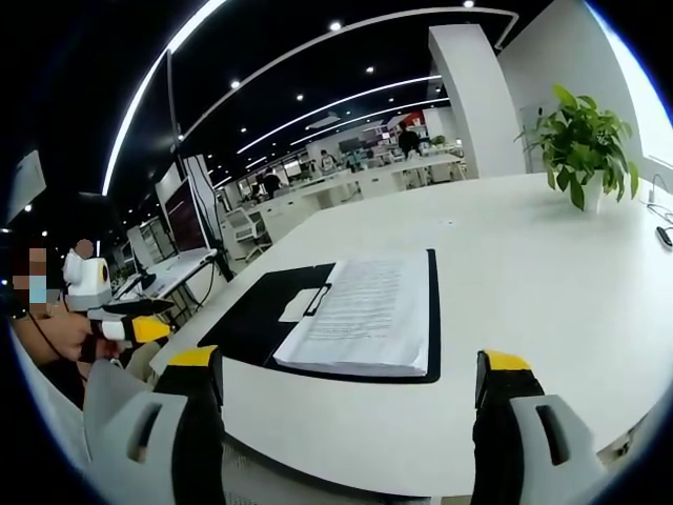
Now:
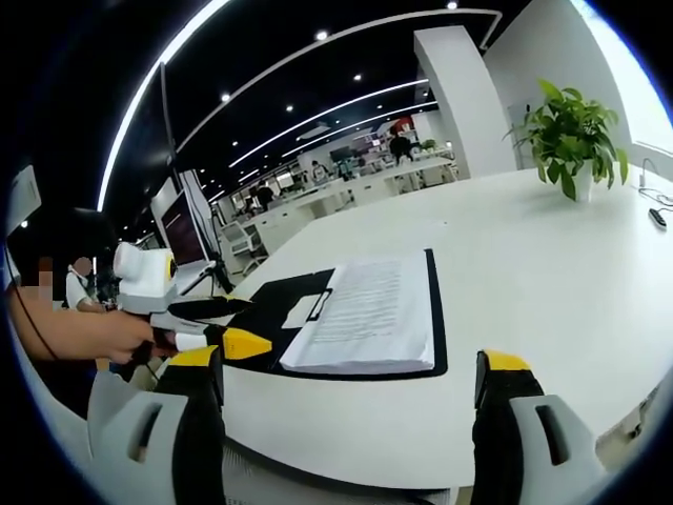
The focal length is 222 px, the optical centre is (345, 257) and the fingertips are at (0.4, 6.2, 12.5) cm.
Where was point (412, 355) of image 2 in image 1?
[405, 360]
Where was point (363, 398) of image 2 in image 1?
[356, 399]
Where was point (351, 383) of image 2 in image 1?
[345, 383]
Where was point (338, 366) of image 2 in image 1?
[331, 365]
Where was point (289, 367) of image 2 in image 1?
[283, 362]
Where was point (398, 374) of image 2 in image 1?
[391, 377]
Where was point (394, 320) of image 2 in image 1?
[390, 322]
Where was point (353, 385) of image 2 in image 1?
[347, 385]
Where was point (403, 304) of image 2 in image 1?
[400, 306]
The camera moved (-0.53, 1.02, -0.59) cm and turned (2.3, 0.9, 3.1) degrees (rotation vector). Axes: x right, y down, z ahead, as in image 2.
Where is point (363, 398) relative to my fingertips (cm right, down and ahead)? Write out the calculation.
Match in image 1: (356, 399)
Lens distortion: too large to triangulate
Depth by eye ~ 21.6 cm
Right of the camera ~ 2.0 cm
Down from the camera ~ 16.0 cm
From the fingertips = (right, down, depth) - fingertips = (2.0, 16.0, 21.6) - (0.4, 6.2, 12.5) = (1.6, 9.8, 9.1) cm
Between the fingers? no
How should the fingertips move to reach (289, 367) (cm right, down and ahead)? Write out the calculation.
Match in image 1: (283, 362)
Lens distortion: significant, but it mostly cancels in the depth
With the camera's turn undone = (283, 362) rotated by (-2.3, -0.9, -3.1) degrees = (284, 377)
Disparity in y = 377 - 367 = 10 px
Pixels from centre = 377 - 257 = 120 px
Depth = (focal length * move down - pixels from centre * move ahead) / disparity = (222 * 1.02 - 120 * (-0.59)) / 10 = (226.44 - (-70.8)) / 10 = 297.24 / 10 = 29.7 cm
Right of the camera ~ -8.4 cm
Down from the camera ~ 16.5 cm
From the fingertips = (right, down, depth) - fingertips = (-8.4, 16.5, 29.7) - (0.4, 6.2, 12.5) = (-8.8, 10.3, 17.2) cm
Between the fingers? no
